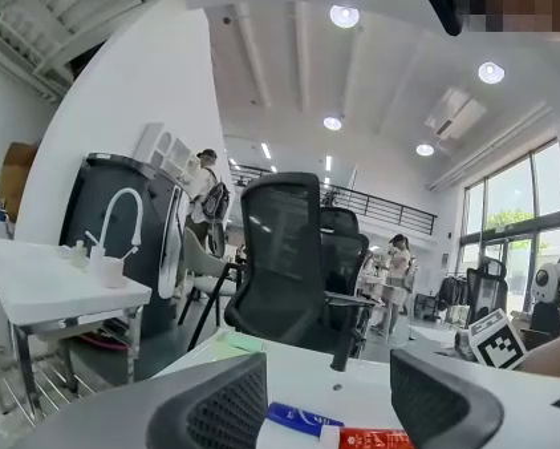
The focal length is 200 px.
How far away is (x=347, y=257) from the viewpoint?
1.166m

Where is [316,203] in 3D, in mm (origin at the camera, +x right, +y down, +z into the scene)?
(97, -57, 542)

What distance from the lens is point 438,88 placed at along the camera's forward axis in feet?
11.377

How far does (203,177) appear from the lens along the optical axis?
2.340 meters

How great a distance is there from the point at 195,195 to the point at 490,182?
6795 millimetres

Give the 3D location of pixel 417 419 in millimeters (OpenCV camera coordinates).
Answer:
(51, 77, 44)

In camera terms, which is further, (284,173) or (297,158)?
(297,158)

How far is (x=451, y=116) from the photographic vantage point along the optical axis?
3474mm

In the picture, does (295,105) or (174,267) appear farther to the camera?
(295,105)

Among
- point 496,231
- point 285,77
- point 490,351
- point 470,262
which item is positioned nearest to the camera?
point 490,351

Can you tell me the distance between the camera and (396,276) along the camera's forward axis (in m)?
2.421

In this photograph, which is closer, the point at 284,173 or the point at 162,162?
the point at 284,173

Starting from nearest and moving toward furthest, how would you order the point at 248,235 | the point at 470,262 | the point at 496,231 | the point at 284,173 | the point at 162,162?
the point at 284,173, the point at 248,235, the point at 162,162, the point at 496,231, the point at 470,262

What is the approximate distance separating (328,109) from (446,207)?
521.9cm

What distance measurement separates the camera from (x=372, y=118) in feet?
18.707

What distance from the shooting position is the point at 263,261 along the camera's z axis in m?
0.802

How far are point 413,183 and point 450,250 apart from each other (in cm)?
257.7

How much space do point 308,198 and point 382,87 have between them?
6.022 m

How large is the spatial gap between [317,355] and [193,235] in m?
1.087

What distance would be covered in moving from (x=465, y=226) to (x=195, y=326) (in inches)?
274.54

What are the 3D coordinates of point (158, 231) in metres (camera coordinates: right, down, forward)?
(-0.755, 0.027, 1.221)

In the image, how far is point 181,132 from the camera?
9.050 feet

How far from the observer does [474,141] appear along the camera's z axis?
3.761m
